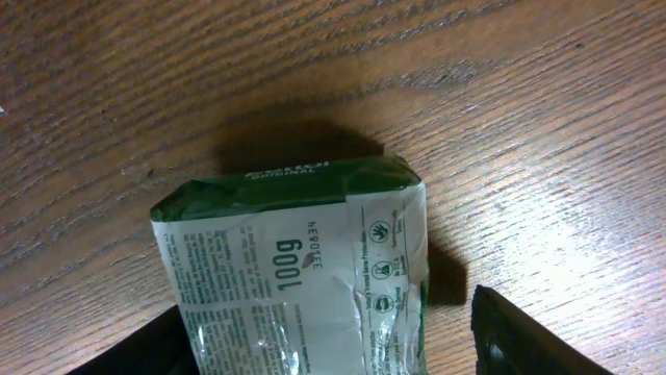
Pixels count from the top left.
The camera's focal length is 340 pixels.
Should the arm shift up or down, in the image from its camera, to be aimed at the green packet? Up.
